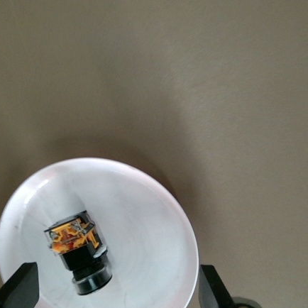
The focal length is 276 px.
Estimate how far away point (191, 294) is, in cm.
24.2
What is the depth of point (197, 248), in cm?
23.4
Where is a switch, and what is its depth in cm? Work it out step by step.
Pixel: (77, 249)
Edge pixels: (63, 220), (103, 286)
Apparent size = √((103 - 63)² + (286 - 220)²) = 77 px
Real size ≈ 6.5 cm
Distance from the camera = focal length × real size / apparent size = 276 × 6.5 / 77 = 23.3 cm
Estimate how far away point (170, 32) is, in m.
0.221
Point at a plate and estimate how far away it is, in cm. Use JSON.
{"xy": [116, 301], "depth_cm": 26.0}
